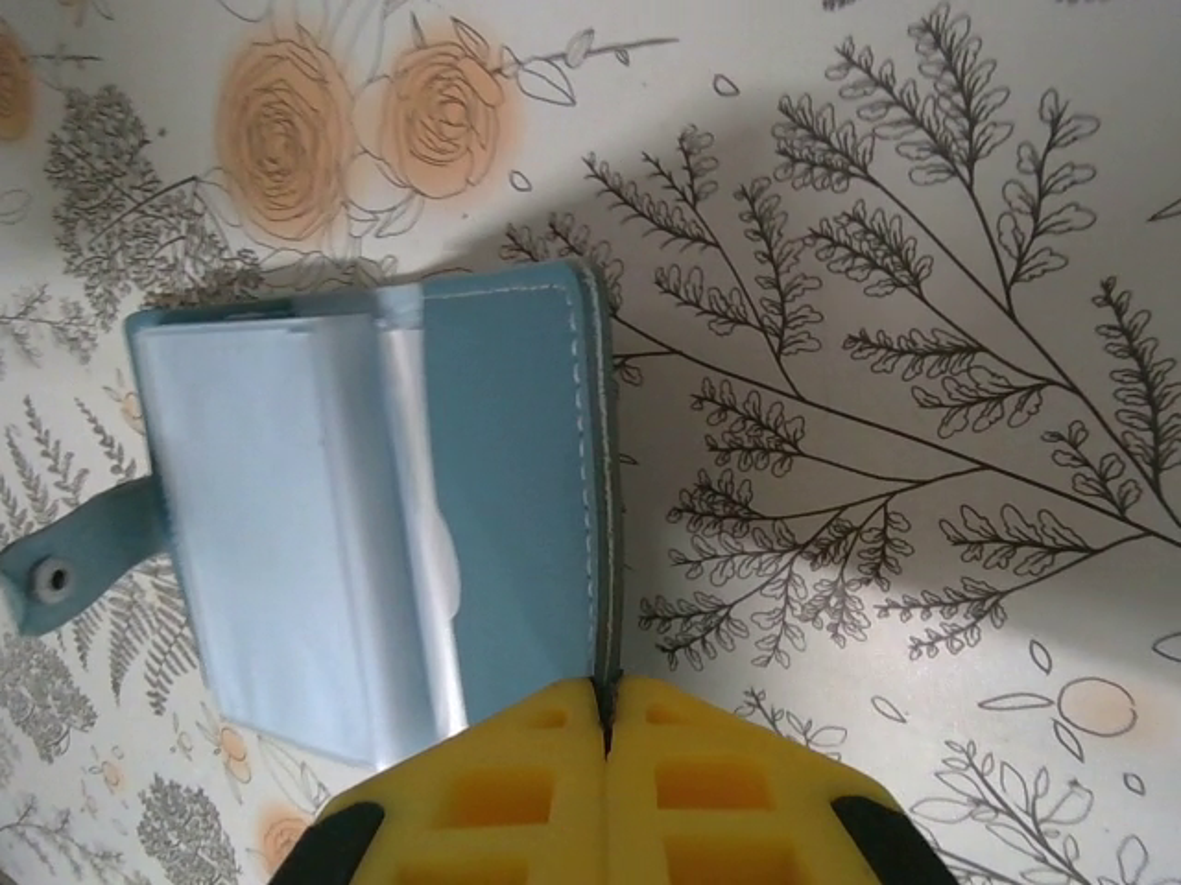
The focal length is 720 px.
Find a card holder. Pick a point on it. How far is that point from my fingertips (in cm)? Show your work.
Where the fingertips would meet: pixel (605, 716), depth ≈ 9.3 cm
Card holder: pixel (379, 496), depth ≈ 13.8 cm
Forward = object depth - fingertip depth = 13.8 - 9.3 = 4.5 cm
Right of the fingertips ≈ -4.3 cm
Down from the fingertips ≈ -2.5 cm
Straight-line distance = √(forward² + right² + down²) = √(4.5² + (-4.3)² + (-2.5)²) = 6.7 cm
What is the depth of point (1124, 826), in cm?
10.1
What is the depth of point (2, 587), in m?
0.138
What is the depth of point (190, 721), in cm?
21.4
